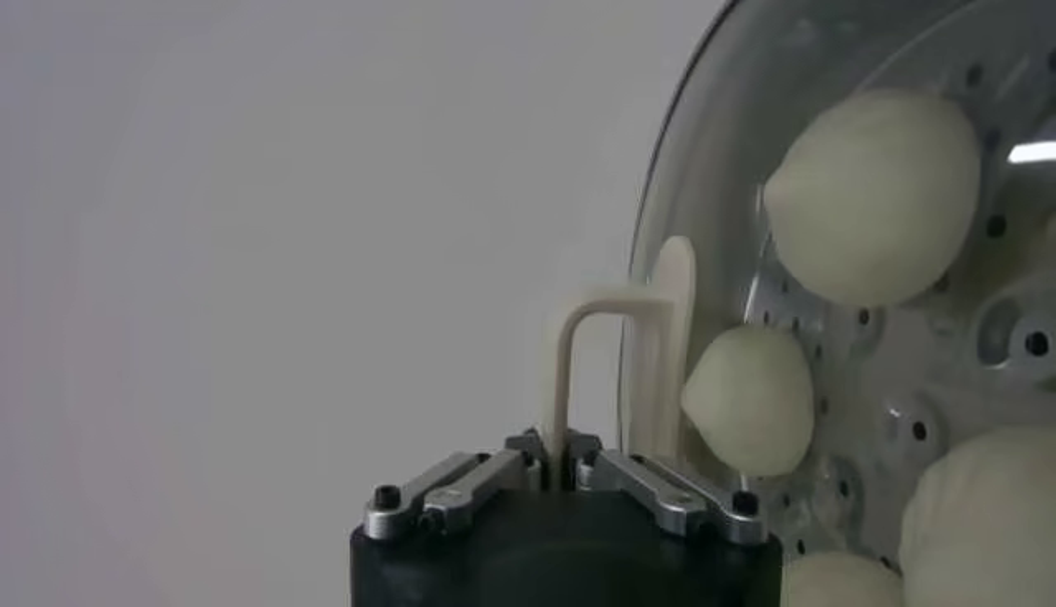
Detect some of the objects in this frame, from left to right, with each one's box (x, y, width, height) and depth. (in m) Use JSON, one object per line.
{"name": "white bun", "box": [683, 327, 130, 150], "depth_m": 0.247}
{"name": "white bun", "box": [764, 91, 216, 216], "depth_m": 0.176}

